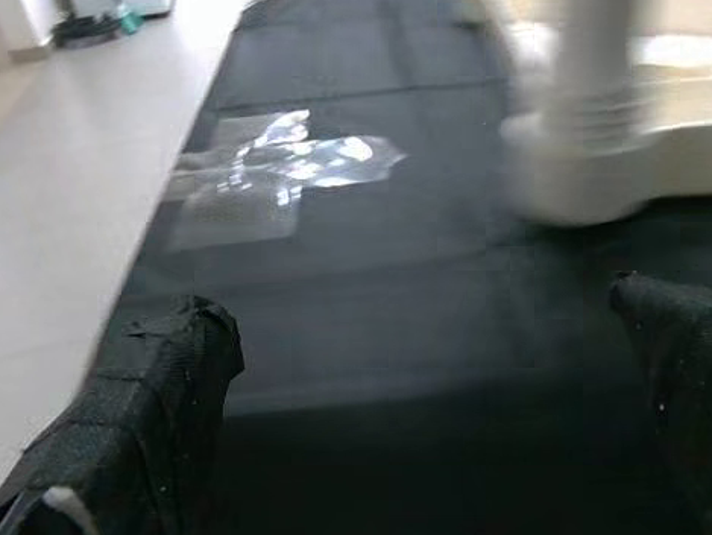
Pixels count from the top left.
How far is pixel (673, 253) from pixel (620, 66) in cm?
Answer: 7.1 cm
Camera distance of pixel (521, 160) in cm?
Answer: 22.7 cm
Kindly provide the distance between pixel (210, 289) and pixel (693, 309). In cm, please.
Answer: 17.4 cm
Which is nearer to us in this shot, pixel (620, 66) or pixel (210, 289)?
Answer: Pixel (620, 66)
